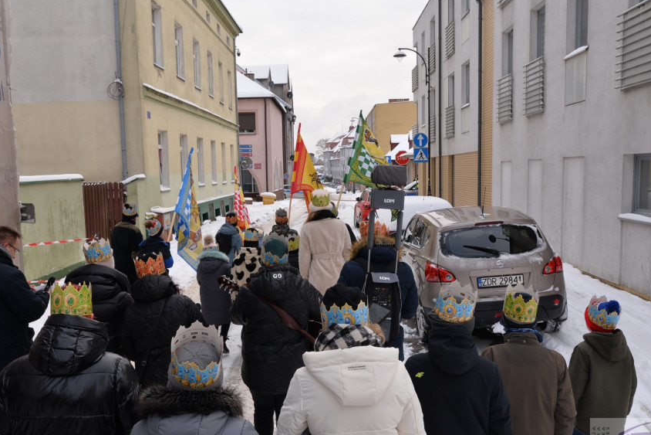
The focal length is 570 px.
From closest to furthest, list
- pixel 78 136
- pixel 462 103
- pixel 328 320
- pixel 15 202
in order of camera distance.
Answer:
pixel 328 320 → pixel 15 202 → pixel 78 136 → pixel 462 103

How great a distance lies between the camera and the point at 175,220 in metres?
10.1

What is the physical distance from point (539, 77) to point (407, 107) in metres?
59.4

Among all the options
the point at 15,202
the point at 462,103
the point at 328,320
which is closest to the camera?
the point at 328,320

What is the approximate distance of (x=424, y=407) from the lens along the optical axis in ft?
9.43

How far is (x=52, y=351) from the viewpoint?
262 cm

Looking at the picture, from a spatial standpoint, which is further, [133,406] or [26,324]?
[26,324]

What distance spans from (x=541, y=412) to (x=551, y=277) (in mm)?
4052

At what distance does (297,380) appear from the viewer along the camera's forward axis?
2520 millimetres

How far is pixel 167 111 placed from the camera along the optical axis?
18.0 metres

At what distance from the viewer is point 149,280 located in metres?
3.92

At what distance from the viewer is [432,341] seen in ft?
9.52

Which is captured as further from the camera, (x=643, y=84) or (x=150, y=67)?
(x=150, y=67)

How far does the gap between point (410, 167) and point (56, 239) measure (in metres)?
34.9

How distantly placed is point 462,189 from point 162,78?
12798 millimetres

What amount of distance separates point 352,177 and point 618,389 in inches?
231

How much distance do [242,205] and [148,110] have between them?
5786mm

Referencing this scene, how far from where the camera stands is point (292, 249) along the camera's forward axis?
7043 mm

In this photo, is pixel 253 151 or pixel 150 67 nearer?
pixel 150 67

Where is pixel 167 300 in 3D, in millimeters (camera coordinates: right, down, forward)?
(-1096, 573, 3956)

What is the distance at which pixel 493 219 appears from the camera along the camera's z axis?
23.0ft

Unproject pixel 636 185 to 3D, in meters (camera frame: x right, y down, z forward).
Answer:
(5.23, -0.53, 9.81)

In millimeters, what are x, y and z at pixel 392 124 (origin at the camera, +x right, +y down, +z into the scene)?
(8317, -11636, 72405)
